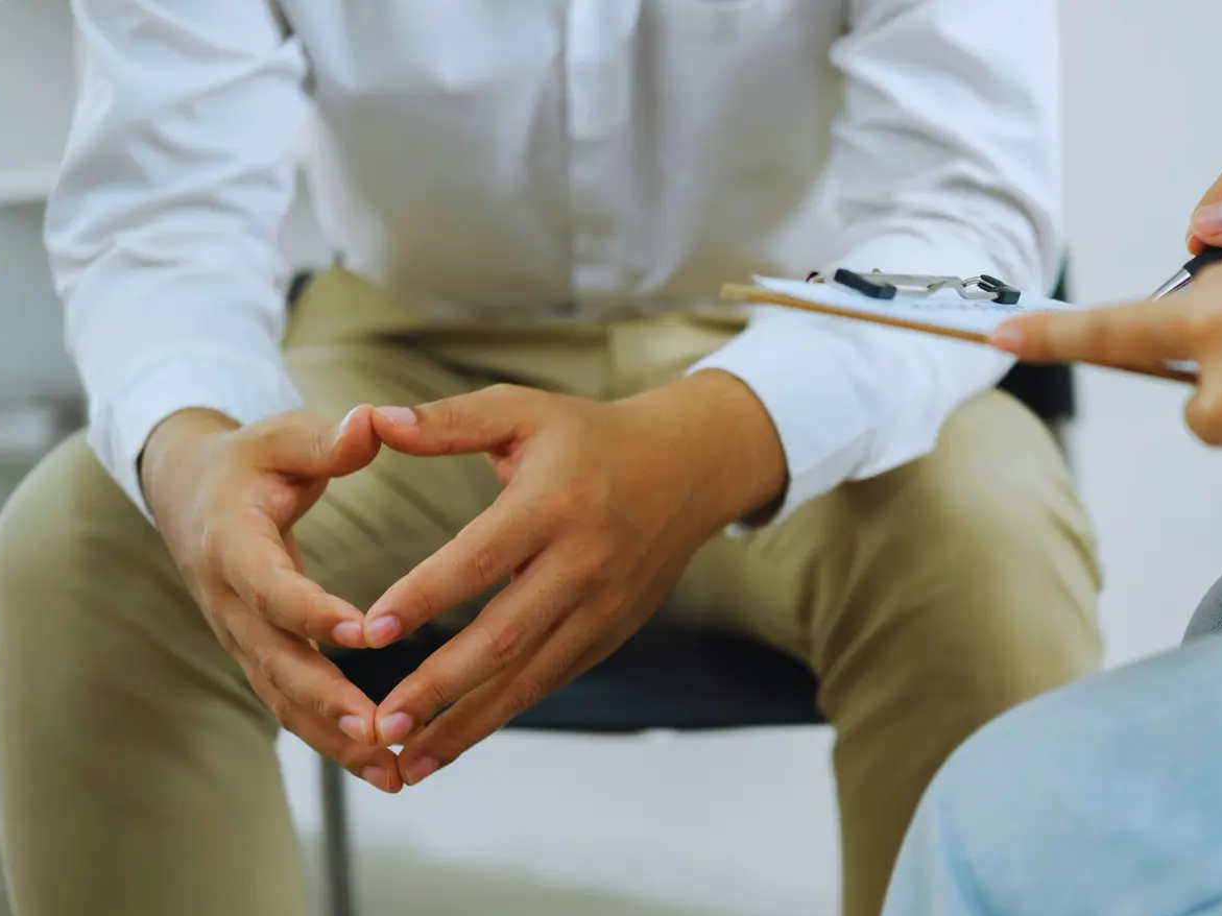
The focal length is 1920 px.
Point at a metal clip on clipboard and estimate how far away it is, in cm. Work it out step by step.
Pixel: (918, 285)
Edges: (808, 278), (1019, 293)
Size in pixels = √((1019 − 808)² + (293 − 278)²) = 212 px
Actual size ≈ 9.2 cm
Distance = focal length × actual size / size in pixels = 1920 × 9.2 / 212 = 83.3 cm
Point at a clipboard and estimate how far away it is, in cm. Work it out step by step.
Pixel: (909, 309)
Edges: (726, 285), (1196, 379)
Size in pixels = √((1196 − 726)² + (379 − 285)²) = 479 px
Actual size ≈ 18.8 cm
Distance = focal length × actual size / size in pixels = 1920 × 18.8 / 479 = 75.4 cm
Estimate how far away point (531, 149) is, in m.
1.229
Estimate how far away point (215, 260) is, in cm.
116.6
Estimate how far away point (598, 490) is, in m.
0.904
